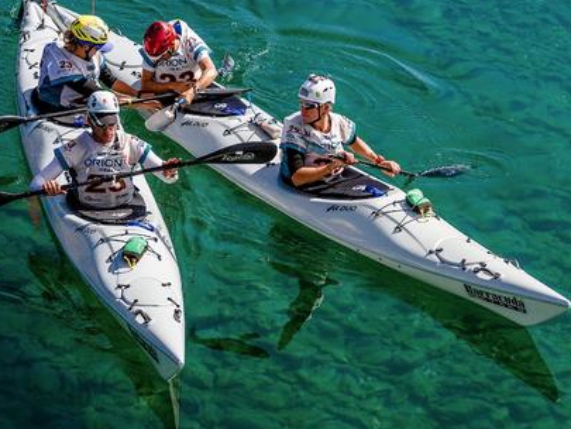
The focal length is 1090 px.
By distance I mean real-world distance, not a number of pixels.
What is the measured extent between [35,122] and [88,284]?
310 centimetres

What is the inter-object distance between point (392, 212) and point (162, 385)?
3399mm

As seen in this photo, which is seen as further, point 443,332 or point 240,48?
point 240,48

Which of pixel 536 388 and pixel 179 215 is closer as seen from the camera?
pixel 536 388

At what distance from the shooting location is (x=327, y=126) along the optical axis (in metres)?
12.5

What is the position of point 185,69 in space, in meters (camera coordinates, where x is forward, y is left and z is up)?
(14.36, 1.32, 1.90)

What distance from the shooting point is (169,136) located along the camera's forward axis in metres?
14.3

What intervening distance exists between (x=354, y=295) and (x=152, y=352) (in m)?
2.76

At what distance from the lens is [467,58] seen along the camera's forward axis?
16986 millimetres

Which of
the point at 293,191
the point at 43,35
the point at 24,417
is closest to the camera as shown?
the point at 24,417

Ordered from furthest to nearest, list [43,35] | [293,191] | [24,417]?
1. [43,35]
2. [293,191]
3. [24,417]

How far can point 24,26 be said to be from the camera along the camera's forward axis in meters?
15.7

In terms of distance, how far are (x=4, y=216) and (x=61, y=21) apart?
440cm

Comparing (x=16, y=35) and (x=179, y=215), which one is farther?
(x=16, y=35)

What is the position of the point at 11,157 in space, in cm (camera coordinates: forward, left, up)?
(1388, 347, 72)

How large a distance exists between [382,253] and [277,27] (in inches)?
237

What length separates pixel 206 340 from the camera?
36.9 ft

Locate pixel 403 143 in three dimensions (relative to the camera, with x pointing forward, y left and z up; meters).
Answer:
(14.71, -1.60, 0.96)

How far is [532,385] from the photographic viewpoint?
11159 millimetres

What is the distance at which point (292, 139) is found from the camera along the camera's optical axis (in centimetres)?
1253

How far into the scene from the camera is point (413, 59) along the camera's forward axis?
16.7m

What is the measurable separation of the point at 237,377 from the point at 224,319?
90 cm

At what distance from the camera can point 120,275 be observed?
11.0 m
